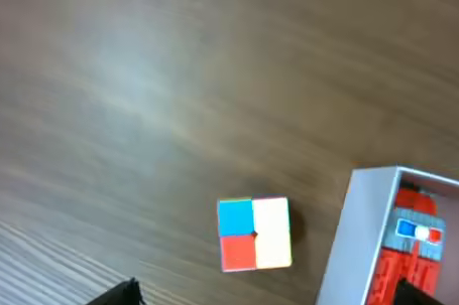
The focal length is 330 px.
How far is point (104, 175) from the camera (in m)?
0.300
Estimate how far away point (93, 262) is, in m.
0.298
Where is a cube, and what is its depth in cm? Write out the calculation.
Location: (253, 217)
Opposite edges: (252, 198), (256, 269)
Size in pixels = √((256 - 252)² + (269 - 198)²) = 71 px
Physical size ≈ 5.3 cm
Distance from the camera = focal length · physical size / size in pixels = 330 · 5.3 / 71 = 24.6 cm
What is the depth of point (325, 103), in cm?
30.1
